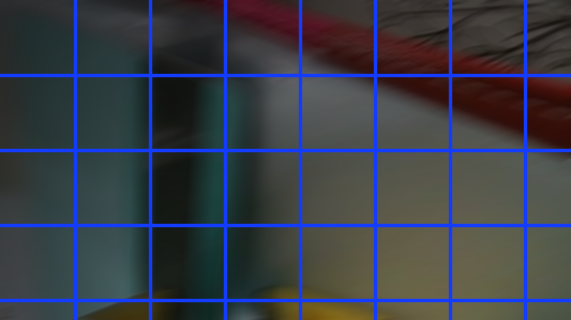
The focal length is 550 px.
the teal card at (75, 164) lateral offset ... Left 0.03 m.
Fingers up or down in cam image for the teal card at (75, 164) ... Up.
